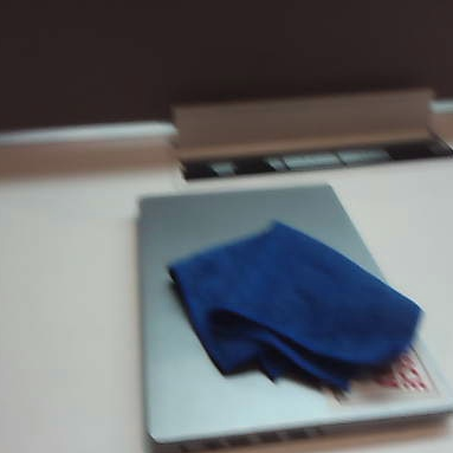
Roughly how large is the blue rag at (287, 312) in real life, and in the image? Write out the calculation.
Physical size ≈ 15.6 cm
Edges: (206, 348), (373, 276)
Apparent size = sqrt((373 - 206)^2 + (348 - 276)^2) = 182 px
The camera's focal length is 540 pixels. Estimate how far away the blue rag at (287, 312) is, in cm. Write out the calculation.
Depth = focal length * physical size / apparent size = 540 * 15.6 / 182 = 46.3 cm
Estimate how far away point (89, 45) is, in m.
0.672
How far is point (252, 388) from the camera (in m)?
0.403
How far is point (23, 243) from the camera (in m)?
0.580
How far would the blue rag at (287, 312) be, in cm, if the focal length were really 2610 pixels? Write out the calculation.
Depth = focal length * physical size / apparent size = 2610 * 15.6 / 182 = 223.7 cm
